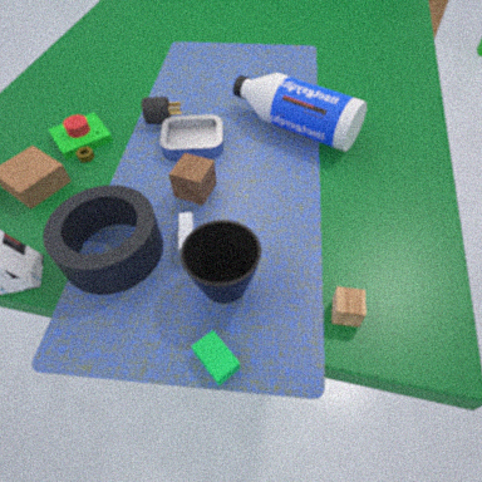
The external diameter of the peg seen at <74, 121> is 3.1 centimetres.
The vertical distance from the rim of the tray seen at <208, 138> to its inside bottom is 1.2 centimetres.
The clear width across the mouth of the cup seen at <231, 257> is 6.8 centimetres.
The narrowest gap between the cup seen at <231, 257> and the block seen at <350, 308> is 7.8 centimetres.
